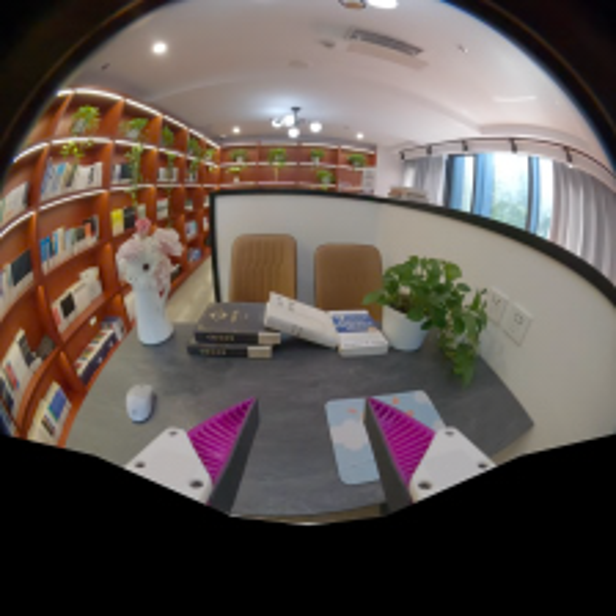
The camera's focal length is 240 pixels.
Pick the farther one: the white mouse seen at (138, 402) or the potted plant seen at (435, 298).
The potted plant
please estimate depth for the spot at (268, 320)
610mm
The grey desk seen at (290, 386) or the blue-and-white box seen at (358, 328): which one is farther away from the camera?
The blue-and-white box
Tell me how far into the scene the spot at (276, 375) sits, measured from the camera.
567mm
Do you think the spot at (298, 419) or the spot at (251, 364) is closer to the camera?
The spot at (298, 419)
